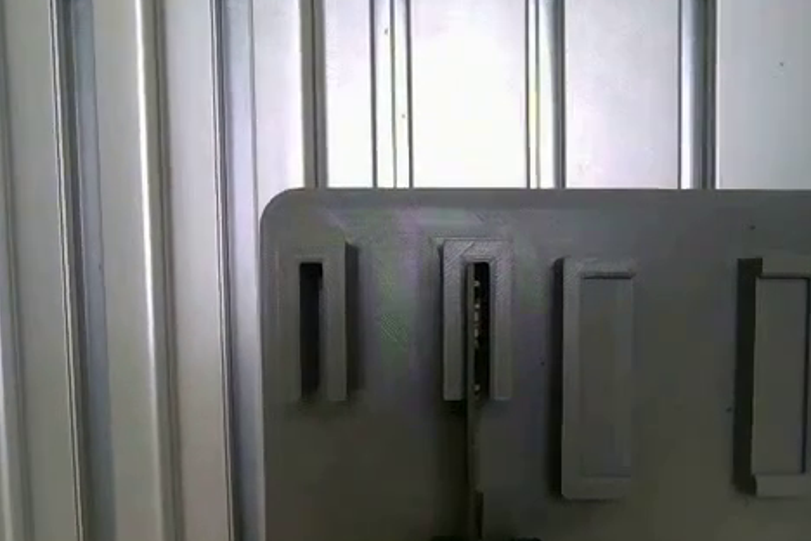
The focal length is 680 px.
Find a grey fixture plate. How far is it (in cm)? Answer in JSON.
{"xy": [364, 470], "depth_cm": 17.1}
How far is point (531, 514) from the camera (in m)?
0.17
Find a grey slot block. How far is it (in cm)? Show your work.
Location: (596, 418)
Edge pixels: (596, 498), (598, 261)
Size in pixels = sqrt((598 - 596)^2 + (498 - 261)^2) = 237 px
True size ≈ 5.7 cm
Distance = focal length * true size / size in pixels = 680 * 5.7 / 237 = 16.4 cm
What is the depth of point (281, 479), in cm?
17.1
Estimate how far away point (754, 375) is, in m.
0.17
